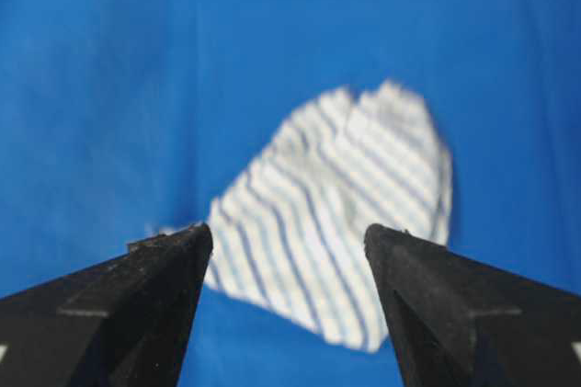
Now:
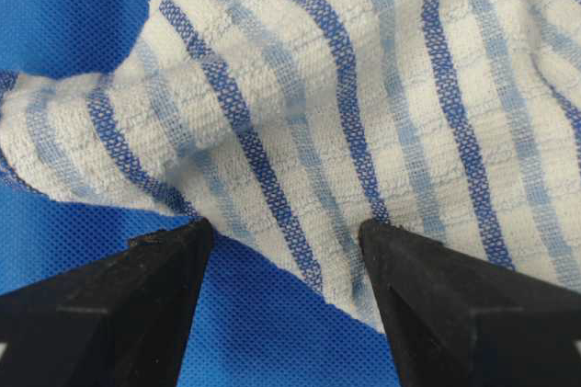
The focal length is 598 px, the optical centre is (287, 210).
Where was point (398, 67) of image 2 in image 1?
[285, 222]
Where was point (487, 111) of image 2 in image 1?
[315, 235]
